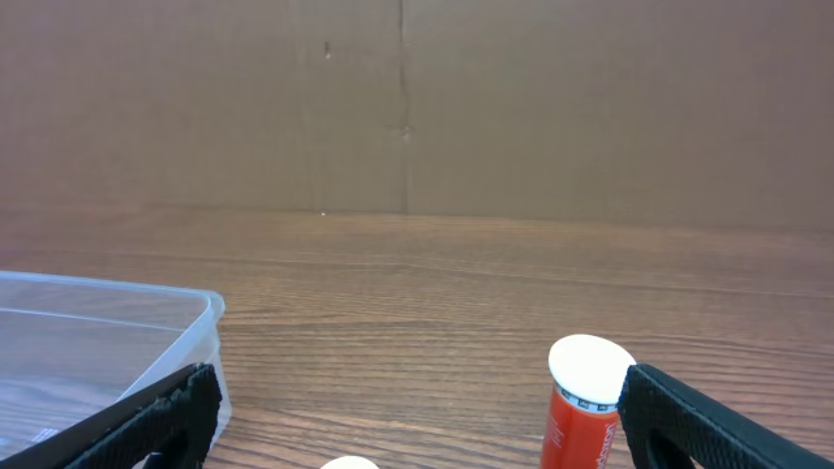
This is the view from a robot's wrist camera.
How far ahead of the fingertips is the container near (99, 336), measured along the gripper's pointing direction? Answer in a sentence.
Counting only the direction the gripper points, the container near (99, 336) is ahead of the jaw tips by 18.4 cm.
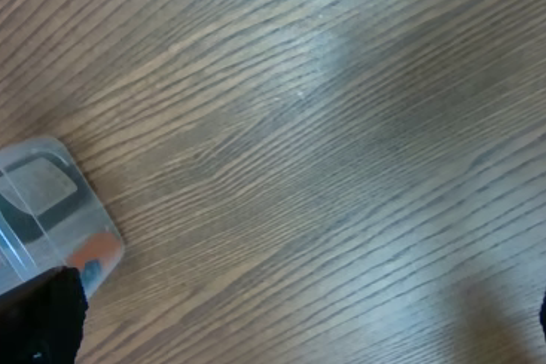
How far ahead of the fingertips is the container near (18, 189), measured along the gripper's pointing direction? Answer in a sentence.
Counting only the direction the gripper points, the container near (18, 189) is ahead of the jaw tips by 18.0 cm.
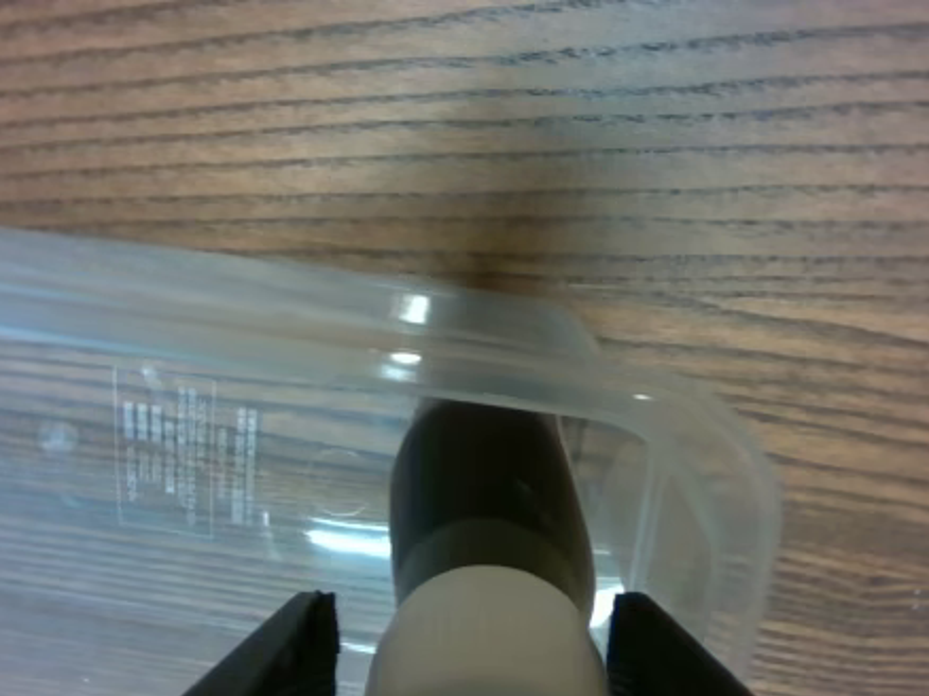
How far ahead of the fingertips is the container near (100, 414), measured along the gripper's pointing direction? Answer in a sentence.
Counting only the direction the gripper points, the container is ahead of the jaw tips by 10.2 cm.
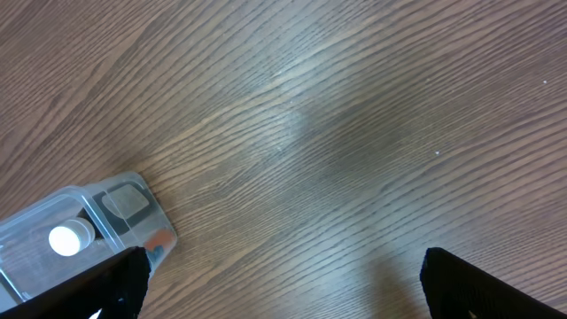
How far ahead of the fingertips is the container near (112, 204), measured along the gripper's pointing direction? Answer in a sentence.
Counting only the direction the gripper points, the container is ahead of the jaw tips by 18.1 cm.
